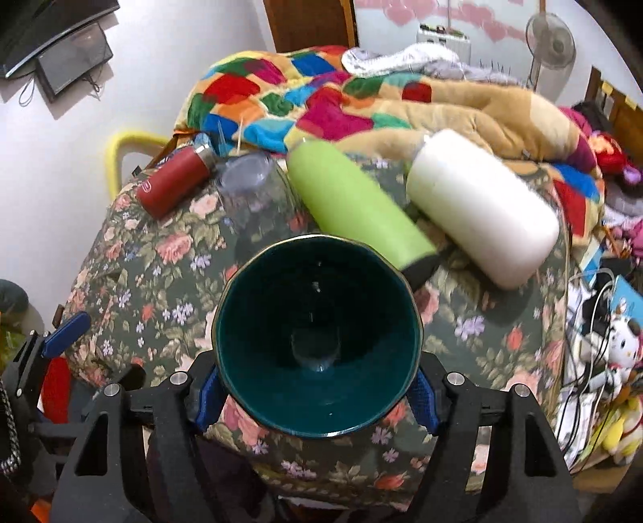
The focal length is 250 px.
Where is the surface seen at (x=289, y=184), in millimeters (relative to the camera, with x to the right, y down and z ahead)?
(-25, -84, 245)

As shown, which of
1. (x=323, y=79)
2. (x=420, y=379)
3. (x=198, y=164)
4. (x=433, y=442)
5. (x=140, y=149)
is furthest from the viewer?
(x=140, y=149)

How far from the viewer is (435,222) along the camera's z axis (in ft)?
0.680

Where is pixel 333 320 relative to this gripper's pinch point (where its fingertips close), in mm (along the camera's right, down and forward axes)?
(11, -5, 14)

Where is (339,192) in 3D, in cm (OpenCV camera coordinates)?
(2.0, -5.9, 19.2)

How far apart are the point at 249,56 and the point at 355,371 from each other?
1.010 meters

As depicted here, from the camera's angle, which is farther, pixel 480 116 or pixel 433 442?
pixel 480 116

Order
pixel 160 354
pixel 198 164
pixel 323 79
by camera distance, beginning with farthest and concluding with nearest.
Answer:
pixel 323 79 → pixel 198 164 → pixel 160 354

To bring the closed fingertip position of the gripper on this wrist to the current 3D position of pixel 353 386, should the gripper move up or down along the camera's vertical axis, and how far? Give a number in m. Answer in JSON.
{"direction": "down", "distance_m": 0.018}

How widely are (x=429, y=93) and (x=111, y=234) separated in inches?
32.60

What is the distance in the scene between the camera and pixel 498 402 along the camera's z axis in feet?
0.198

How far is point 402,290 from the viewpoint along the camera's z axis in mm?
86

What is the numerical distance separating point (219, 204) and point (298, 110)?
480 millimetres

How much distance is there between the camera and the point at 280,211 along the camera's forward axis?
0.217 metres

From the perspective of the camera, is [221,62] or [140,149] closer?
[221,62]

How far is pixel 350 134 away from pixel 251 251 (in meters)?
0.365

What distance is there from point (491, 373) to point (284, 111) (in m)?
0.744

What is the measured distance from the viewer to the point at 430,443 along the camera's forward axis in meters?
0.139

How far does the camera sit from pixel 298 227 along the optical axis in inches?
10.01

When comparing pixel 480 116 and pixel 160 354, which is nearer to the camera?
pixel 160 354

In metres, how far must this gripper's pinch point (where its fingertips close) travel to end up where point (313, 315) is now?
0.015

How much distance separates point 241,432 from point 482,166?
0.957ft

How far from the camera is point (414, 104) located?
47.7 centimetres

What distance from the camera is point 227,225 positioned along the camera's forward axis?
10.94 inches

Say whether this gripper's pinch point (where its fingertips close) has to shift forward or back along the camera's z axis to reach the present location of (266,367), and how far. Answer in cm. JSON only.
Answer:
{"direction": "back", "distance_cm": 2.3}

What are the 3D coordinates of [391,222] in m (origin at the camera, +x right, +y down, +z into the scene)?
(0.054, -0.030, 0.165)

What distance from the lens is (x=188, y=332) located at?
0.727ft
